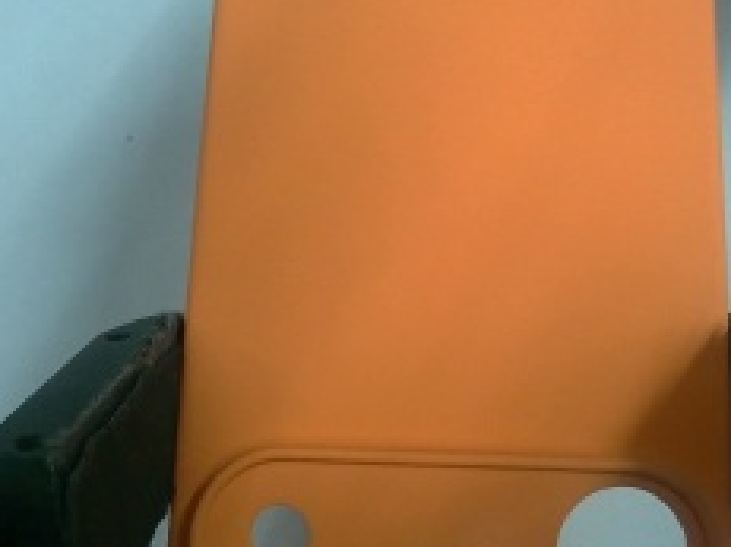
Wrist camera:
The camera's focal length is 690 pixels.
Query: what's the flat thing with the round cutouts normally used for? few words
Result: protecting a phone
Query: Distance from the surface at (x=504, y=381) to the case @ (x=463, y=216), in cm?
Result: 2.1
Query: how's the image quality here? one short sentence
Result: It's a bit soft and grainy, with dim, uneven lighting.
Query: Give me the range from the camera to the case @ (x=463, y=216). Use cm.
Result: 8.5
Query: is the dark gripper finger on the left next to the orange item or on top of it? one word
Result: next
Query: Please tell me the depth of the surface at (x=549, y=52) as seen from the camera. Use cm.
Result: 9.0
